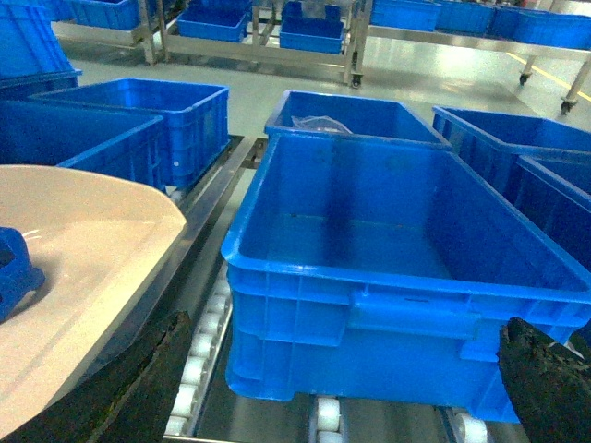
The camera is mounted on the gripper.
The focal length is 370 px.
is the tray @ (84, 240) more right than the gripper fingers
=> no
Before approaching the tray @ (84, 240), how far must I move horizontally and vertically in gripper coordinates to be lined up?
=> 184 mm to the left and 82 mm down
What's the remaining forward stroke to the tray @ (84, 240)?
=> 167 mm
